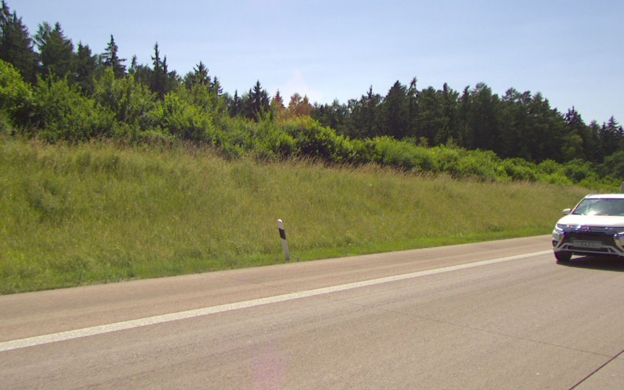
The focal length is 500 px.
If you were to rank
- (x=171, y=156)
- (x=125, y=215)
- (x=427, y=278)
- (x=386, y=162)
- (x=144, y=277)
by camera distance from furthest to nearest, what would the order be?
(x=386, y=162), (x=171, y=156), (x=125, y=215), (x=427, y=278), (x=144, y=277)

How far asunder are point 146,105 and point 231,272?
55.8ft

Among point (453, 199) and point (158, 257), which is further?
point (453, 199)

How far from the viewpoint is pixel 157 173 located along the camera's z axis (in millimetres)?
16627

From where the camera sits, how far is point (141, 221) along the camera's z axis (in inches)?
538

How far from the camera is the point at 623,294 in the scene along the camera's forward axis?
337 inches

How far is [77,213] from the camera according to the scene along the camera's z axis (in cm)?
1278

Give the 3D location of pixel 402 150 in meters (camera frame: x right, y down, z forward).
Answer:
(5.94, -2.89, 34.54)

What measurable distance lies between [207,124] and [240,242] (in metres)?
11.7

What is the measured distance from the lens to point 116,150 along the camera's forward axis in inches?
653

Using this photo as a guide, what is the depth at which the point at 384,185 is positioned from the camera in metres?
25.1

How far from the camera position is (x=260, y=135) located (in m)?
26.9

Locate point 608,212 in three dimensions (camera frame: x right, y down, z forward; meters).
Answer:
(7.05, 0.41, 13.07)

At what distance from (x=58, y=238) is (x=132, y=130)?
431 inches

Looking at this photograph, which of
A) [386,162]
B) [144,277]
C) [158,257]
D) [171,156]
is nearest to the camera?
[144,277]

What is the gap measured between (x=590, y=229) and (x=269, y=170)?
11760 mm

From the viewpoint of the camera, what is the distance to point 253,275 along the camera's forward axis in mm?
9444

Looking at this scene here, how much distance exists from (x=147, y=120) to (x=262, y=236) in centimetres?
1157

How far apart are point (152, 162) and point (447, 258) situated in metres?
10.3

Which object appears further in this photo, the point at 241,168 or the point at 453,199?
the point at 453,199

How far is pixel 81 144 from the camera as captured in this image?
17312mm

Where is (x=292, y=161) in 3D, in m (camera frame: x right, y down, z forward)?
(-1.16, -1.77, 27.95)

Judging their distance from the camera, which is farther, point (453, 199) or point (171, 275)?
point (453, 199)
